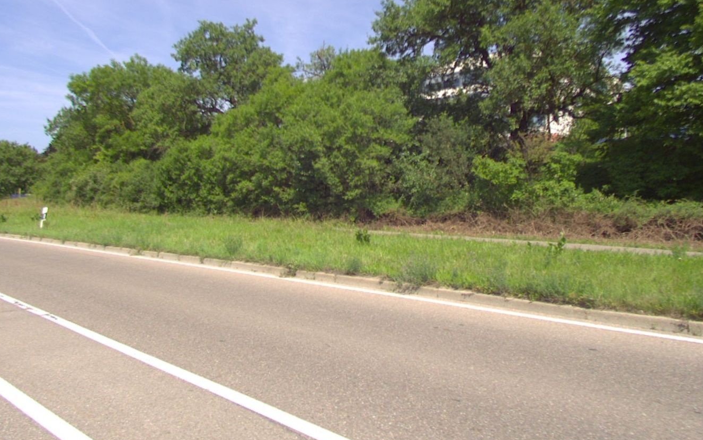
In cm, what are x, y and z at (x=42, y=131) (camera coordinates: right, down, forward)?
(-2499, -695, 4232)

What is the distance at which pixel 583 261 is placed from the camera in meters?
7.99

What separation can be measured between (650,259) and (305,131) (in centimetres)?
1223

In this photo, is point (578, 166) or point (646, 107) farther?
point (578, 166)

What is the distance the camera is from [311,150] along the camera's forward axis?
1750 centimetres

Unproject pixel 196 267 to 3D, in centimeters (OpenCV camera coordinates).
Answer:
(-327, 97, 1119)

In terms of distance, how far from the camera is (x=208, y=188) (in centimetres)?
2343

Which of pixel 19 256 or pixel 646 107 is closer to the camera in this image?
pixel 646 107

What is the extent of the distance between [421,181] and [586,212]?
5.85m

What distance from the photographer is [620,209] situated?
12628 mm

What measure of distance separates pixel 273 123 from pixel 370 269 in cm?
1490

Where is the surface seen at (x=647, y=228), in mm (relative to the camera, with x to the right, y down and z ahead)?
(6663, 169, 11984)

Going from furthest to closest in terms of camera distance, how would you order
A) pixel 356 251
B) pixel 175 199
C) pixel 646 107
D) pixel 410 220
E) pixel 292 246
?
1. pixel 175 199
2. pixel 410 220
3. pixel 646 107
4. pixel 292 246
5. pixel 356 251

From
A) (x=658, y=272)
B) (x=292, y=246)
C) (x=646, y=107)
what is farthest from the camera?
(x=646, y=107)

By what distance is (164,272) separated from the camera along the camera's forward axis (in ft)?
34.4

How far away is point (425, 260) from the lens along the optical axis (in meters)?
8.97

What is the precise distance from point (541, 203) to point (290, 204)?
30.5 feet

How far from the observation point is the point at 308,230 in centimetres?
1565

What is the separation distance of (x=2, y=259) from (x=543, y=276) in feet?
42.6

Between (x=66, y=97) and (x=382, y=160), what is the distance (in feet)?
110

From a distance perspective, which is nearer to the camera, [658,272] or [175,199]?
[658,272]

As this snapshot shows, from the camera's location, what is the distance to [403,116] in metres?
19.2

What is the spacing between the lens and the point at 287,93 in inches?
860
